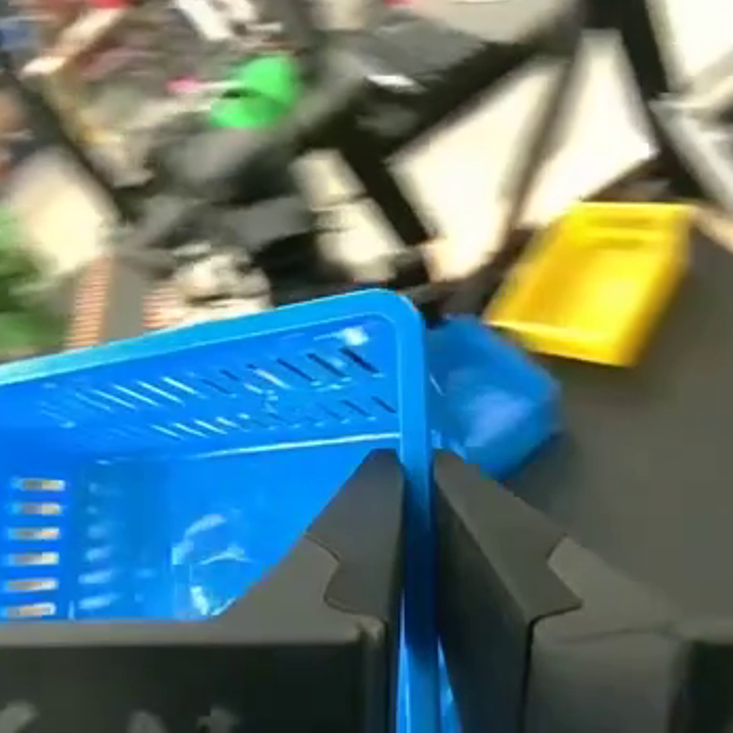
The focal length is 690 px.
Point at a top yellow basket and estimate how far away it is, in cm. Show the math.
Pixel: (582, 300)
Endpoints: (551, 353), (634, 204)
Apparent span = √((634 − 551)² + (353 − 204)²) = 171 px
Physical span ≈ 15.1 cm
Distance from the camera = focal length × physical span / apparent span = 690 × 15.1 / 171 = 60.9 cm
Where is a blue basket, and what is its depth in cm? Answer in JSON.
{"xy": [234, 409], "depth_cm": 16.4}
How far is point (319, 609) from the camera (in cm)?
5.9
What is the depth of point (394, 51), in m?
1.01
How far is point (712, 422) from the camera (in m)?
0.49
